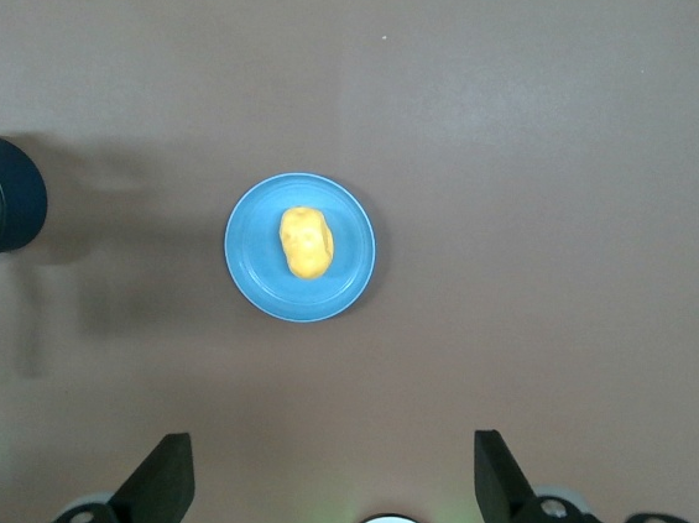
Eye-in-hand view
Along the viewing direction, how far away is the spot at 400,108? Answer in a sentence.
The depth of the spot at 400,108 is 59.7 cm.

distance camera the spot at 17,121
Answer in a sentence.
The range from the camera to the spot at 17,121 is 65.1 cm.

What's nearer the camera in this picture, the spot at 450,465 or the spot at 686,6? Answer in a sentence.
Of the two, the spot at 450,465 and the spot at 686,6, the one nearest the camera is the spot at 686,6.

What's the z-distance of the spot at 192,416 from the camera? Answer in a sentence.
The picture puts the spot at 192,416 at a depth of 72.2 cm.

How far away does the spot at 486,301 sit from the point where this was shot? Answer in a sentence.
Relative to the camera, the spot at 486,301 sits at a depth of 63.8 cm.

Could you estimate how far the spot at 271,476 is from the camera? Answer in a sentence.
In this image, the depth of the spot at 271,476 is roughly 73.1 cm.

